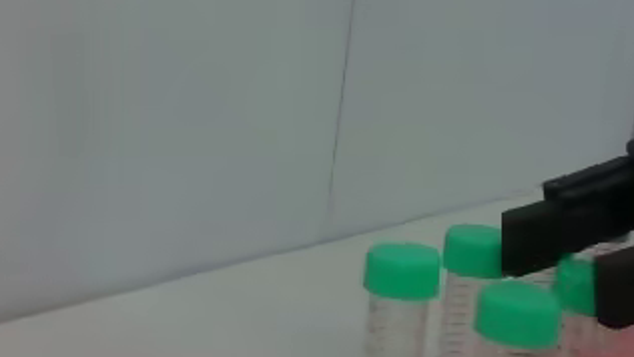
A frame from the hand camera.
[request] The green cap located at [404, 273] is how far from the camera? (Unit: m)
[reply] approx. 0.327 m
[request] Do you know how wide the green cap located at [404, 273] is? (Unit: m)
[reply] approx. 0.020 m
